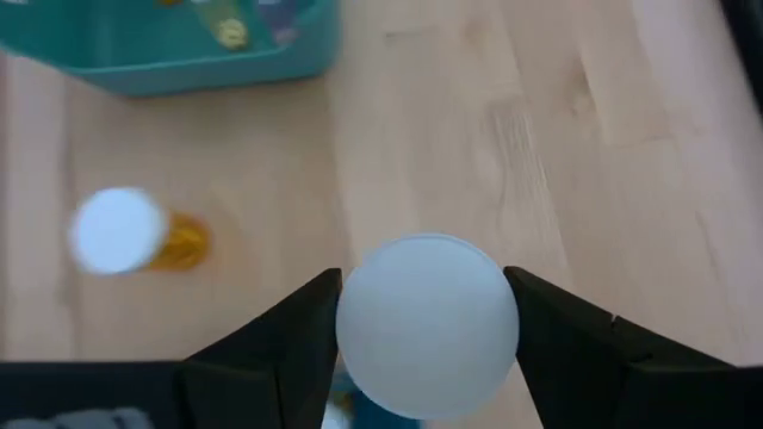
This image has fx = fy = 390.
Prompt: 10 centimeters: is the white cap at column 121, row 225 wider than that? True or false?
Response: false

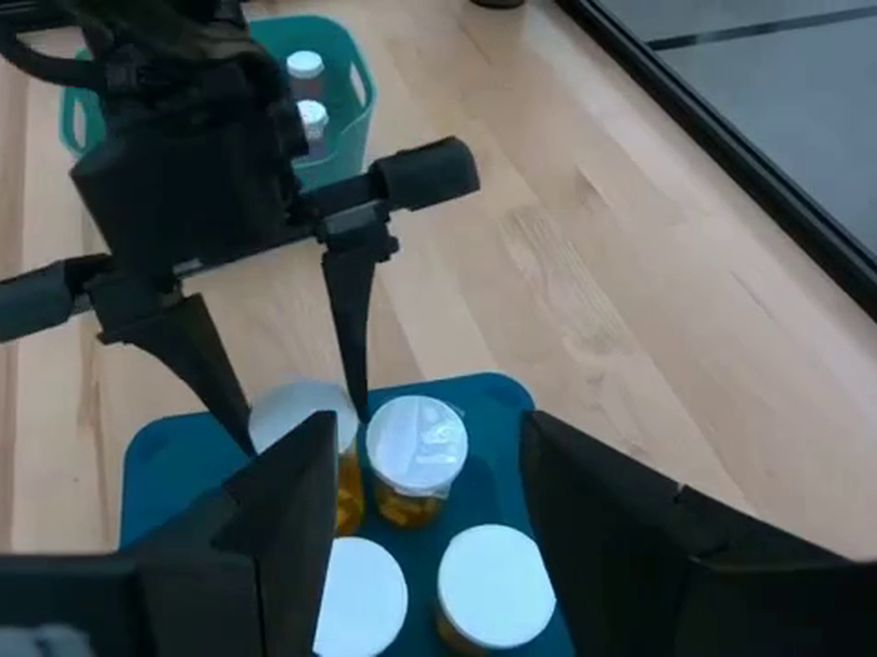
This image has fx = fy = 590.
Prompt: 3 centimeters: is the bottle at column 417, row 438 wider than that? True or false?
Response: true

